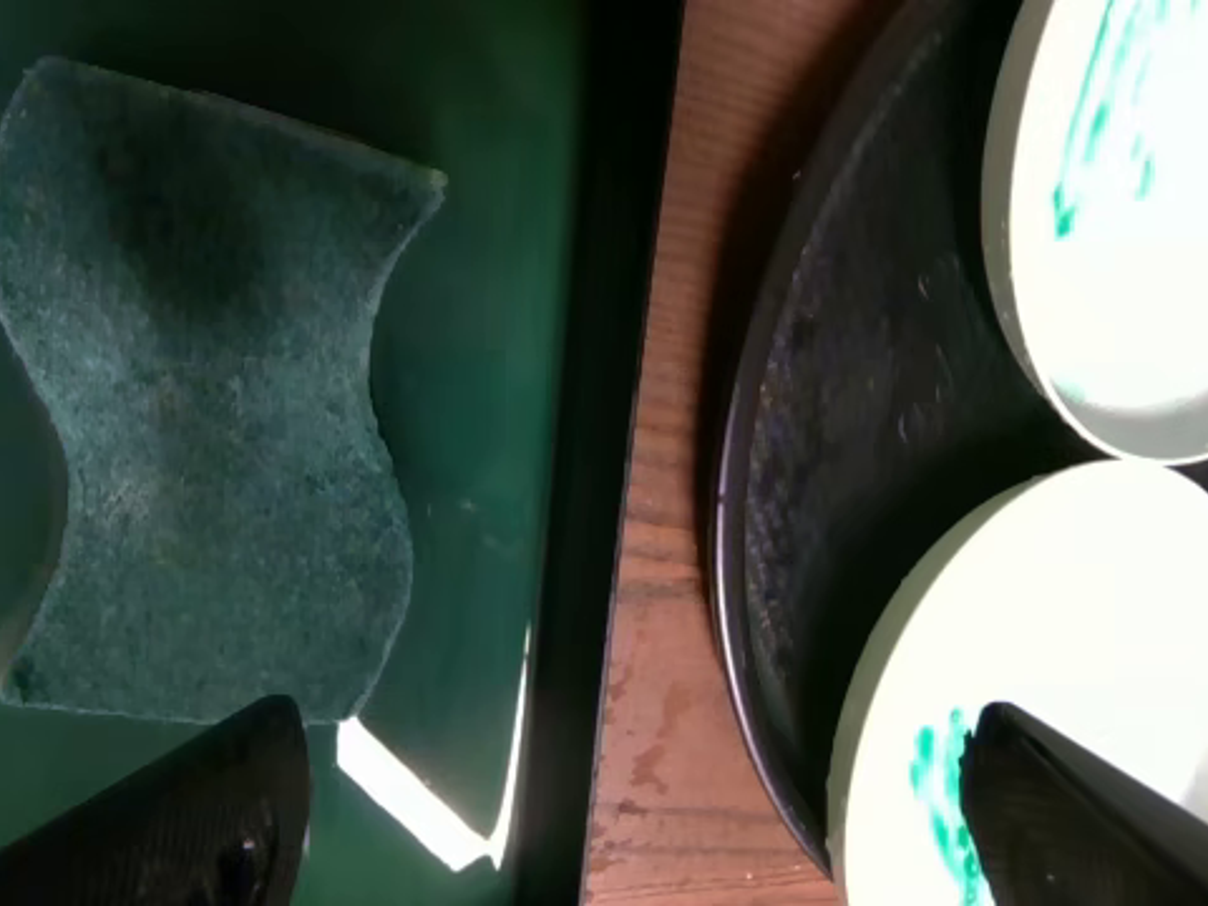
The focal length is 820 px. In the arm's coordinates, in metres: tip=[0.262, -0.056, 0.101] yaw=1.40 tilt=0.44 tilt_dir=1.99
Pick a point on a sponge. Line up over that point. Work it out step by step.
Sponge: at (205, 454)
Going straight down, the gripper lands at: (471, 506)
Error right in the picture ≈ -0.051 m
Error up in the picture ≈ 0.021 m
Picture right, in the arm's axes = (cos(yaw), sin(yaw)) = (cos(1.40), sin(1.40)) = (0.170, 0.985)
Picture up, in the arm's axes = (-sin(yaw), cos(yaw)) = (-0.985, 0.170)
Move = error right · picture right + error up · picture up = -0.051 · (0.170, 0.985) + 0.021 · (-0.985, 0.170) = (-0.029, -0.047) m
New position = tip + move = (0.262, -0.056) + (-0.029, -0.047) = (0.233, -0.103) m
Length of the move = √((-0.029)² + (-0.047)²) = 0.055 m
Lined up before the move (within 0.02 m)? 0.055 ≥ 0.02, so no
